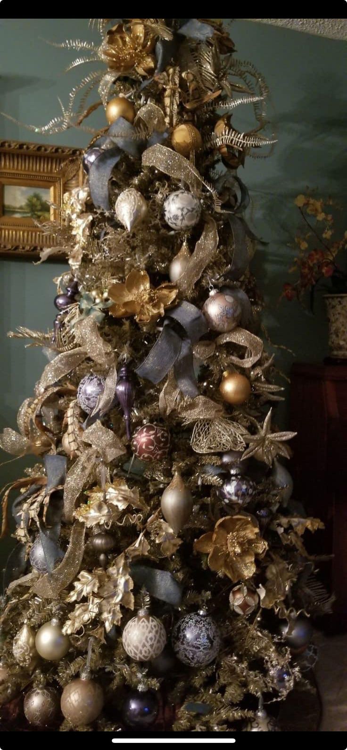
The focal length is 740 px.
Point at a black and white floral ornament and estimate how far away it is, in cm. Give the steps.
Position in the image: (196, 639)
Edges: (196, 666), (197, 612)
Span in pixels = sqrt((197 - 196)^2 + (666 - 612)^2) = 54 px
Physical span: about 10.5 cm
Depth = focal length * physical span / span in pixels = 740 * 10.5 / 54 = 143.9 cm
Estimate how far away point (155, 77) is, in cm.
153.3
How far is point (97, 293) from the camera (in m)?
1.530
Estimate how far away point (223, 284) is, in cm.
152.6
